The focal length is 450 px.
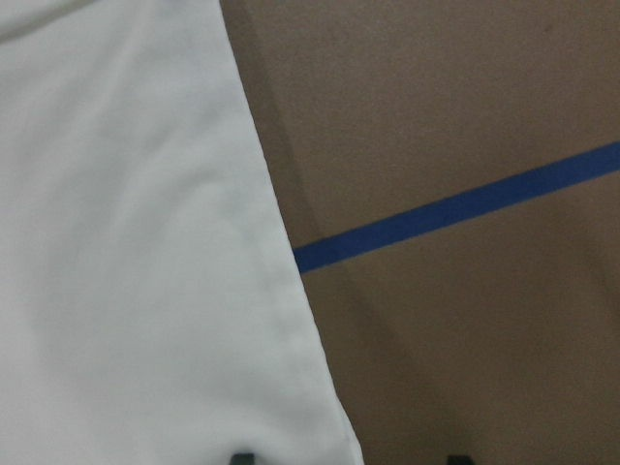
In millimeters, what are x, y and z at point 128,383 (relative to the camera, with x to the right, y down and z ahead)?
(-69, 57, 169)

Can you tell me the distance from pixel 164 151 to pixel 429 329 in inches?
4.69

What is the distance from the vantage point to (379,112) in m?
0.167

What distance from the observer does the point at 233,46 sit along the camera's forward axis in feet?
0.564

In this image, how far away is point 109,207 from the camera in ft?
0.558

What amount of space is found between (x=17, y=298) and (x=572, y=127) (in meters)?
0.218

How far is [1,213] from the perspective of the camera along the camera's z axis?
6.89 inches

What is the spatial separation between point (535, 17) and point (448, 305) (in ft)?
0.361

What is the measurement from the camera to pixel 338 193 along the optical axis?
168mm

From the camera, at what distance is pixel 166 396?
168mm

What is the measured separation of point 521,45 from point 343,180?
81mm

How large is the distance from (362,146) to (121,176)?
0.092 metres

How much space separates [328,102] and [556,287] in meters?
0.107

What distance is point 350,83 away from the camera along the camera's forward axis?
16.8 cm

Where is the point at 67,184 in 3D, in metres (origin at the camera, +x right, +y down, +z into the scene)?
(-0.094, -0.018, 0.173)

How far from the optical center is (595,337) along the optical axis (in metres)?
0.161

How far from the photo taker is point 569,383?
162 mm

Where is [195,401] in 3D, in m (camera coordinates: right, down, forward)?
(-0.043, 0.063, 0.167)
